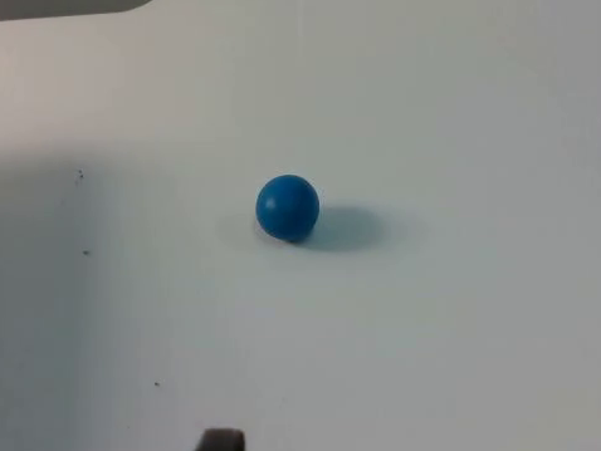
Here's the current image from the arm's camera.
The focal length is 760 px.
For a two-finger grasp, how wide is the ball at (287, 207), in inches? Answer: The true width of the ball at (287, 207) is 1.7 inches.
